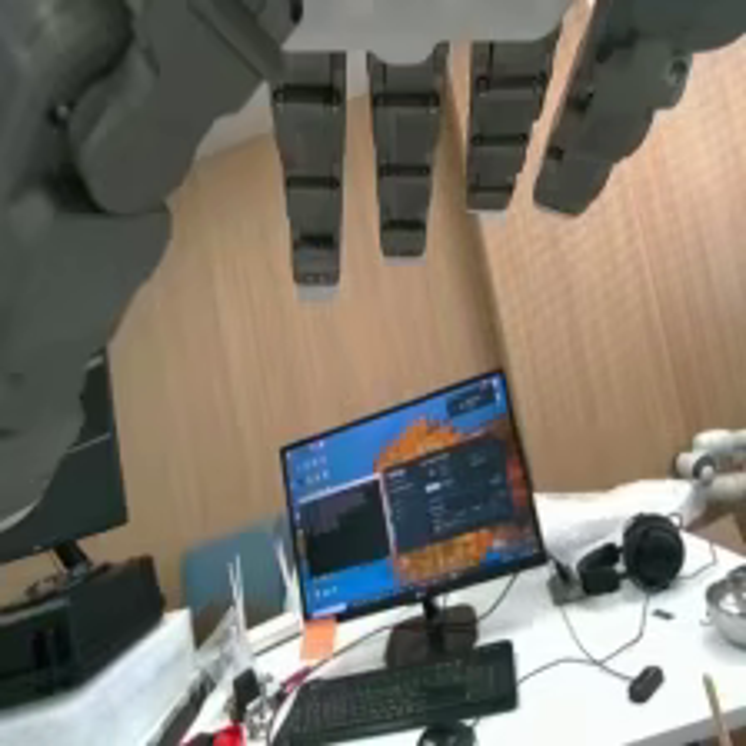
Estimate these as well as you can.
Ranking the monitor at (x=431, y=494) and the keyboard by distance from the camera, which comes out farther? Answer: monitor
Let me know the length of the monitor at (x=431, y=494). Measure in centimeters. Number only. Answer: 53.7
